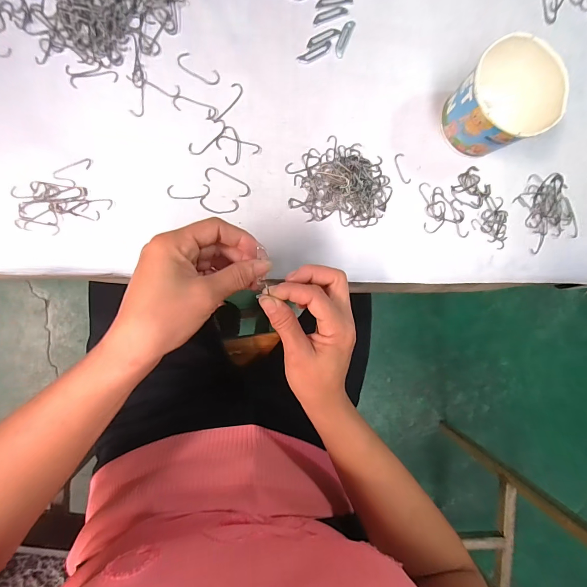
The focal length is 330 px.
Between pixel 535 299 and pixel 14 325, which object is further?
pixel 535 299

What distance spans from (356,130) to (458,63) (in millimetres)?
141

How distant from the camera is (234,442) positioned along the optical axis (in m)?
0.320

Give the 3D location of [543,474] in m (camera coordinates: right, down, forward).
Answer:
(0.901, 0.653, 1.176)

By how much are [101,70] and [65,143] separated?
0.083 metres

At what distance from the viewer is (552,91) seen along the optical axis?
0.309m

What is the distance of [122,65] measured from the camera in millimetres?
327

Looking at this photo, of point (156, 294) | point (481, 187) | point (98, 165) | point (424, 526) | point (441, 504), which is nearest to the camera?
point (156, 294)

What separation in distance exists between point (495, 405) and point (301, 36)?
132.0cm

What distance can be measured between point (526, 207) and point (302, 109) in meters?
0.283

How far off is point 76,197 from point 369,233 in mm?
303

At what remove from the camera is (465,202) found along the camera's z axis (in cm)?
37.4

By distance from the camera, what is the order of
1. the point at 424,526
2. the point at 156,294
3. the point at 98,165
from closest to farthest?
1. the point at 156,294
2. the point at 424,526
3. the point at 98,165

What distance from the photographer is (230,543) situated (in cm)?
20.2

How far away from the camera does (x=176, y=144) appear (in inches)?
13.24

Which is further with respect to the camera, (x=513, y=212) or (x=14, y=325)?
(x=14, y=325)

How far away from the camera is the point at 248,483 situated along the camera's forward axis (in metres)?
0.291

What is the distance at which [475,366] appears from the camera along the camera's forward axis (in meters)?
1.190

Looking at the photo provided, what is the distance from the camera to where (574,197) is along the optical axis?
0.384 metres

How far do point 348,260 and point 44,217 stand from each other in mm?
312

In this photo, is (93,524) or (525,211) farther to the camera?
(525,211)

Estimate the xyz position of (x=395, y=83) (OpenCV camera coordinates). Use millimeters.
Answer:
(112, -230, 358)

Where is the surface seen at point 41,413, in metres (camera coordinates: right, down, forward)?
(-0.156, 0.074, 0.202)
